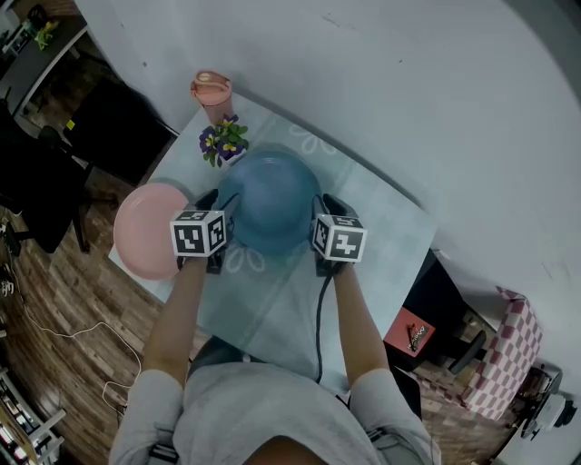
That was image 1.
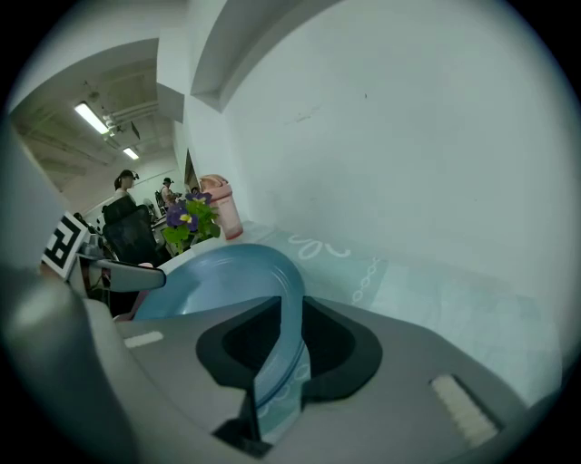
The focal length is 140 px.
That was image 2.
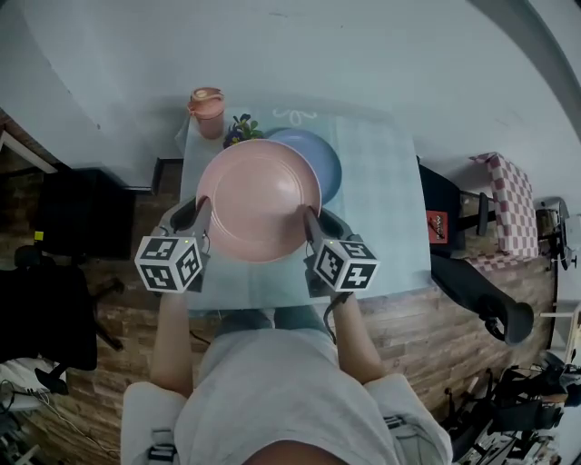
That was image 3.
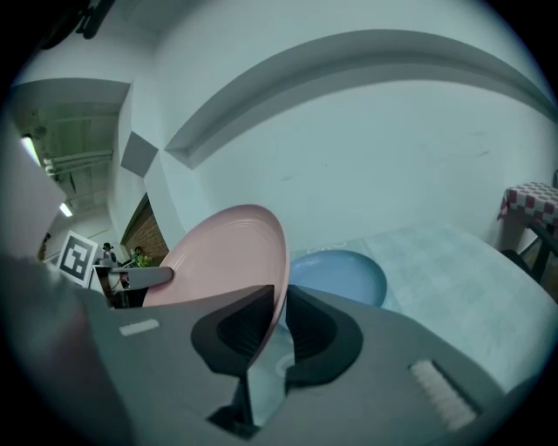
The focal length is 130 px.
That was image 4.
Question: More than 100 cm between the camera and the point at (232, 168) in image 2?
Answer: No.

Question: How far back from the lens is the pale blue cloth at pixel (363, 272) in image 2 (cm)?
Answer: 18.7

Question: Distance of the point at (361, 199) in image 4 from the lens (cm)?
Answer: 48.6

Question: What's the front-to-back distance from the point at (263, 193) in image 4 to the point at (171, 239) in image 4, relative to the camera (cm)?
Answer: 10.5

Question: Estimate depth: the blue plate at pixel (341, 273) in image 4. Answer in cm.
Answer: 29.8

